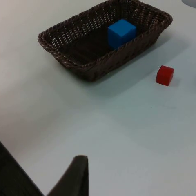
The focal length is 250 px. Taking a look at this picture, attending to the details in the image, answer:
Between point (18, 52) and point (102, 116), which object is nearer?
point (102, 116)

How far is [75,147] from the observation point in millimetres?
453

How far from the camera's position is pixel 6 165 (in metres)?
1.31

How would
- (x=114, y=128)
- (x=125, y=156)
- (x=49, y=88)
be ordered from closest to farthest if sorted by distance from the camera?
(x=125, y=156) < (x=114, y=128) < (x=49, y=88)

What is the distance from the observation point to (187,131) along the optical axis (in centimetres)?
46.4

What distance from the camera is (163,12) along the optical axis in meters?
0.63

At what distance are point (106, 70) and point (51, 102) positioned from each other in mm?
141

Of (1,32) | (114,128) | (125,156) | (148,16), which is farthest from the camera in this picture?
(1,32)

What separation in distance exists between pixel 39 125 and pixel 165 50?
14.36 inches

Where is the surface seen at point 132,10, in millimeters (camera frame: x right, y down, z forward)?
(93, -239, 693)

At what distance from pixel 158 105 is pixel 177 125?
59mm

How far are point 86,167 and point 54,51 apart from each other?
473 millimetres

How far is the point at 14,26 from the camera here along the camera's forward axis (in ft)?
2.49

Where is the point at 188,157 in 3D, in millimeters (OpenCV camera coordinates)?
(156, 101, 427)

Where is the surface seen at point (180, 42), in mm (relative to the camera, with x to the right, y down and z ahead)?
(217, -144, 658)

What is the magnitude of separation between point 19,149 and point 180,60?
0.42m

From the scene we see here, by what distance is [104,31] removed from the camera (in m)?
0.69

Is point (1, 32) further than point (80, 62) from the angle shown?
Yes

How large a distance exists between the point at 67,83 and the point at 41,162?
202mm

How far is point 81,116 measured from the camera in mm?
504

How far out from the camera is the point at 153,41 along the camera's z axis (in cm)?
62.2

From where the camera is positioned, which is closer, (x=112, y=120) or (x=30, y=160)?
(x=30, y=160)

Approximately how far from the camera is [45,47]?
1.836ft
